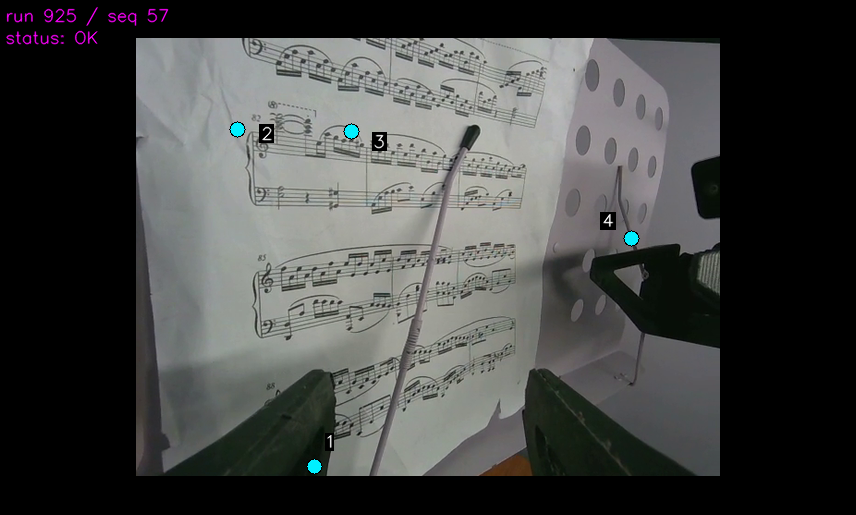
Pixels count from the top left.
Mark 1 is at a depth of 3.1 inches.
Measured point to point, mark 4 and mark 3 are 11.2 inches apart.
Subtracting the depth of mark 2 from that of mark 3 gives 1.0 inches.
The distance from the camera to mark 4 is 12.8 inches.
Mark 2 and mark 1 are 3.9 inches apart.
